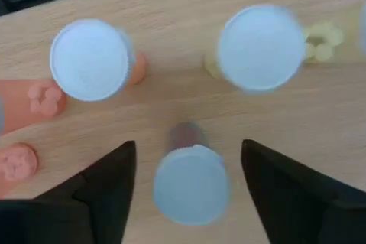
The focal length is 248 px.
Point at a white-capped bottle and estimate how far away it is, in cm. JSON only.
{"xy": [191, 183], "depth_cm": 8.3}
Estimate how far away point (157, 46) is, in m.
0.139
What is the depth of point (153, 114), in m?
0.144
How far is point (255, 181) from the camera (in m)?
0.092
